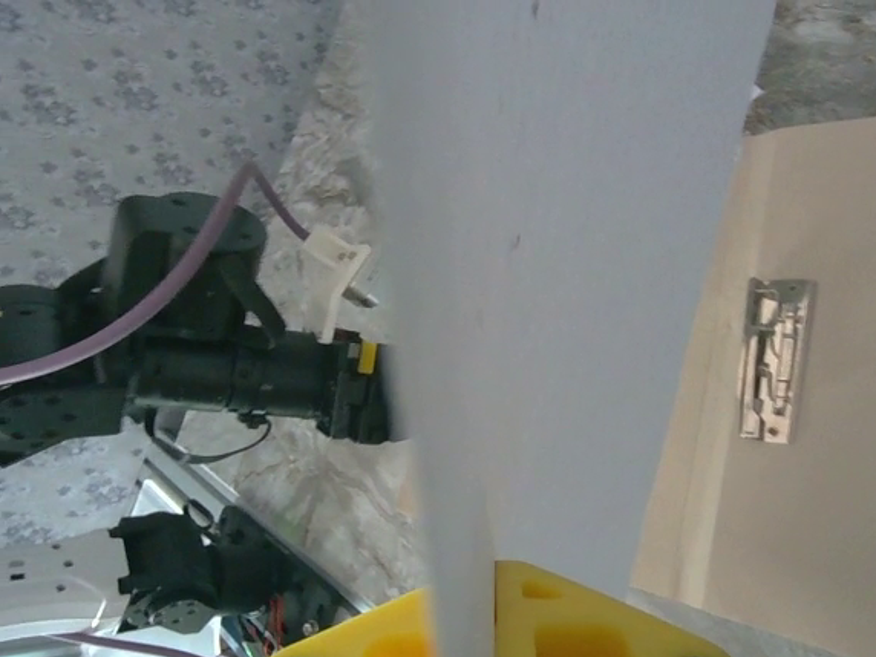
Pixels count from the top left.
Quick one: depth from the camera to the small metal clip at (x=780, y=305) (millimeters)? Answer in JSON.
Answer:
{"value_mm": 367}
